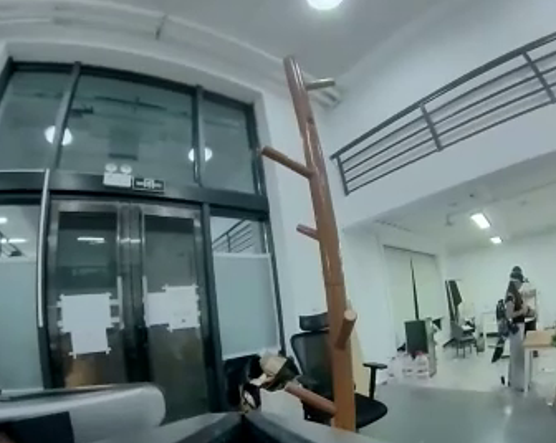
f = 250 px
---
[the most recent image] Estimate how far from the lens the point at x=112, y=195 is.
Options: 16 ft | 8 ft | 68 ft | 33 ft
8 ft
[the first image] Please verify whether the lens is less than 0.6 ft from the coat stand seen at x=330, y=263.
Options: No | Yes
No
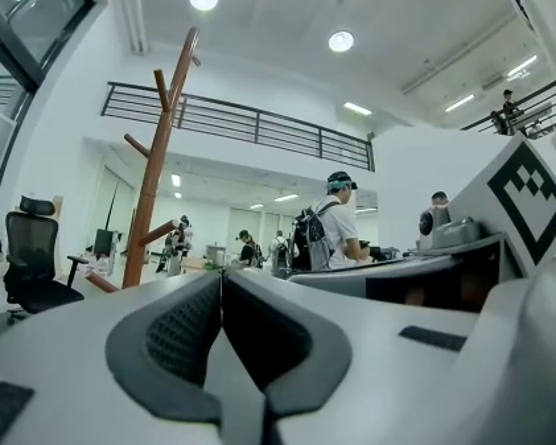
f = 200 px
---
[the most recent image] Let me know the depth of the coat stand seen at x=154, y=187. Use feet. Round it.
1 ft
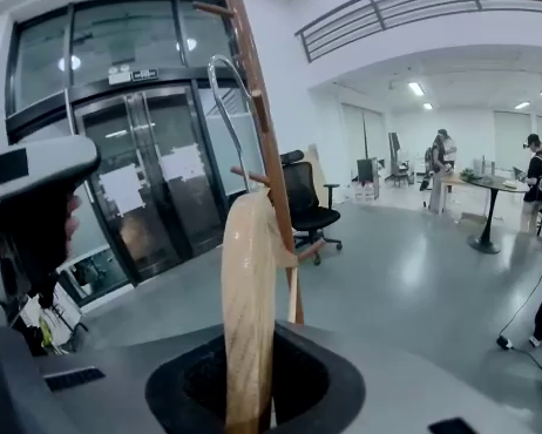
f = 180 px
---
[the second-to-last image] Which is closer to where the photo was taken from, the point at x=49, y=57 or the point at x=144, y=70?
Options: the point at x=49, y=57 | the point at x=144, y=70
the point at x=49, y=57
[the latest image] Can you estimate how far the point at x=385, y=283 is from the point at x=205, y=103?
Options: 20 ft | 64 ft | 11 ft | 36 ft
11 ft
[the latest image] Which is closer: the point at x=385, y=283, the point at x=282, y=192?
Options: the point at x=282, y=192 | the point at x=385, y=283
the point at x=282, y=192
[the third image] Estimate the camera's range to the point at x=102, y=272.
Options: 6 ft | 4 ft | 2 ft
6 ft
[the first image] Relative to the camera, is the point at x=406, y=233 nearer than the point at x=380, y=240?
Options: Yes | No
No
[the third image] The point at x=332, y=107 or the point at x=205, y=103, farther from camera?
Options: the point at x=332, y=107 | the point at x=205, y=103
the point at x=332, y=107
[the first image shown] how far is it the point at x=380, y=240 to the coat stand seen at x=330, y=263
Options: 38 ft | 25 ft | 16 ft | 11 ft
16 ft
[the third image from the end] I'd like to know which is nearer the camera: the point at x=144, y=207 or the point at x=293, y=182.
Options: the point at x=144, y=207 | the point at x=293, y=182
the point at x=144, y=207
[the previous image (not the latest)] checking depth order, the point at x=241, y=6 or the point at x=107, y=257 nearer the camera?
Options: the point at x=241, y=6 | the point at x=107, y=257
the point at x=241, y=6
